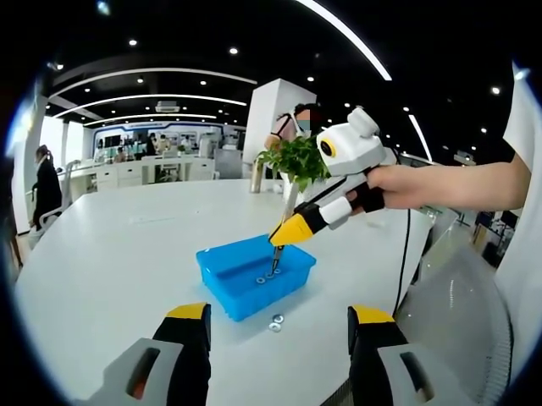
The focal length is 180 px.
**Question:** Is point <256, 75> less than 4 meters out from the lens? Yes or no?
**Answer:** yes

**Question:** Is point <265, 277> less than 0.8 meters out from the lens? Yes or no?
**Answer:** yes

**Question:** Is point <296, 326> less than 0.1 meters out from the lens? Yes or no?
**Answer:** no

